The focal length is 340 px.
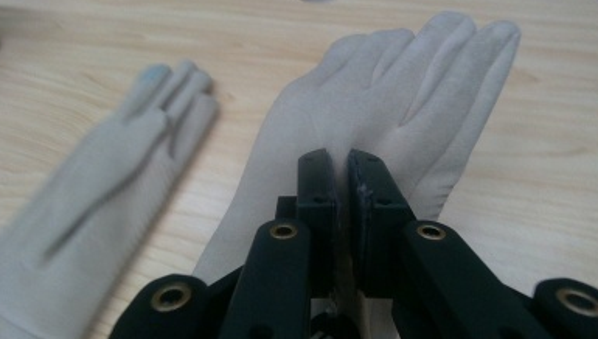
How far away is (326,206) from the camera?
0.074 metres

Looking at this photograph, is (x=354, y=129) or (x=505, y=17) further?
(x=505, y=17)

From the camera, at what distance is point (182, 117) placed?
0.223 meters

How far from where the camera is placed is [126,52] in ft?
0.967

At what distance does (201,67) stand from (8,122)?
0.147 metres

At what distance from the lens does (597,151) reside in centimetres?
19.9

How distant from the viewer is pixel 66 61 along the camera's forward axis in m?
0.293

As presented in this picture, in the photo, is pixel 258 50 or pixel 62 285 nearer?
pixel 62 285

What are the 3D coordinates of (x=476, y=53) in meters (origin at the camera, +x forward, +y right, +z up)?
(0.141, 0.075, 0.049)

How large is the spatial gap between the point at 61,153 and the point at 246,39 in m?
0.167

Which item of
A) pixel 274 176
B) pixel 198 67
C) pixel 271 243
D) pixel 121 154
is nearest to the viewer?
pixel 271 243

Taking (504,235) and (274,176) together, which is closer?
(274,176)

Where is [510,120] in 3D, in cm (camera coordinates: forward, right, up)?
(21.8, 13.9, 3.2)

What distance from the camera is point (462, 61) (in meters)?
0.140

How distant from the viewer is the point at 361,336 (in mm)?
79

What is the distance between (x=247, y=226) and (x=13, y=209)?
19.1 cm

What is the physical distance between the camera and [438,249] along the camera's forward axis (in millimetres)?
65

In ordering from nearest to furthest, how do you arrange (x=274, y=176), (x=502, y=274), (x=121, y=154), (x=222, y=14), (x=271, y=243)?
(x=271, y=243)
(x=274, y=176)
(x=502, y=274)
(x=121, y=154)
(x=222, y=14)

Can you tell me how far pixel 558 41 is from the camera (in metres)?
0.261

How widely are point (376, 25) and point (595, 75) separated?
0.165m

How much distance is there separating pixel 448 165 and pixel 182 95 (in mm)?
183

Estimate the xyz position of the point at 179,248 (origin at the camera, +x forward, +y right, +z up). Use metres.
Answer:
(0.184, -0.065, -0.043)

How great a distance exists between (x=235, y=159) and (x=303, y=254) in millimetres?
159
